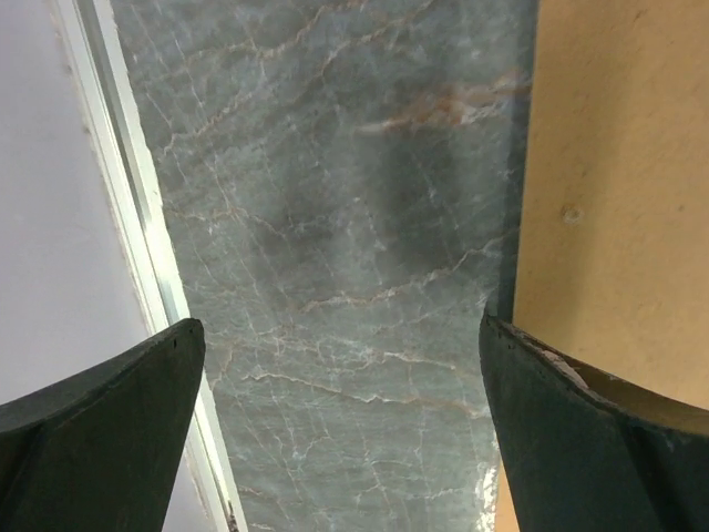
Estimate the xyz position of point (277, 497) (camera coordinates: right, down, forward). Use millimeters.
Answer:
(-38, 114, 235)

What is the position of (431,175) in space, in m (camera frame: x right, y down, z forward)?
(0.022, -0.026, 0.138)

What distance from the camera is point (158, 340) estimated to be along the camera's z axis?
11.8 centimetres

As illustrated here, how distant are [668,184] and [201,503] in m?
0.32

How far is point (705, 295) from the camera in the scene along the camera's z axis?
12.1 cm

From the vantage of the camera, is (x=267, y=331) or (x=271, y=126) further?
(x=267, y=331)

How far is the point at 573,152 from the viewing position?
120 mm

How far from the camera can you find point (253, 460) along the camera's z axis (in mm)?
229

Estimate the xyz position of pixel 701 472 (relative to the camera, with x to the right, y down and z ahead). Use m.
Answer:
(0.041, 0.025, 0.057)

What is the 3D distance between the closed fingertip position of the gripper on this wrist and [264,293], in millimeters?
44

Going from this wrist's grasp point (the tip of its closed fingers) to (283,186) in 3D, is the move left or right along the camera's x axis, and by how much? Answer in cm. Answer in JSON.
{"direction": "left", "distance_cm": 1.9}

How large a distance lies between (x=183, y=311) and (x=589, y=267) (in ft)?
0.51

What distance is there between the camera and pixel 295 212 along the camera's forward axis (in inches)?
6.29

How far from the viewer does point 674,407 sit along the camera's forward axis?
8.0 centimetres

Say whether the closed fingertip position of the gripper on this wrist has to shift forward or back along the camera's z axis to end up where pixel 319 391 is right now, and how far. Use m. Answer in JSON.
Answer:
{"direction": "forward", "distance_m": 0.043}

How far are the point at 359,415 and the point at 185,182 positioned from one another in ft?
0.36

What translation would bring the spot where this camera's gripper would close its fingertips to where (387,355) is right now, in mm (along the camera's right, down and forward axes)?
(16, 13, 22)

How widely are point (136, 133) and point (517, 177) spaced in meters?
0.13

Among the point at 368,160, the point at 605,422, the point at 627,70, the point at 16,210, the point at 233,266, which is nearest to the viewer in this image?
the point at 605,422

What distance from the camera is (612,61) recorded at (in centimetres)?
10.9

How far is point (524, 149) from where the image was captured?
0.13 m

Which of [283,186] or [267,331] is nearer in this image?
[283,186]

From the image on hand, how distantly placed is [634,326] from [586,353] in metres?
0.01

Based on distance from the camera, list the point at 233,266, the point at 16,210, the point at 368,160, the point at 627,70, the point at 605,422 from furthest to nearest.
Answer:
the point at 16,210 → the point at 233,266 → the point at 368,160 → the point at 627,70 → the point at 605,422

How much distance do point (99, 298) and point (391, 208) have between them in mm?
194

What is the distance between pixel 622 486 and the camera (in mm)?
73
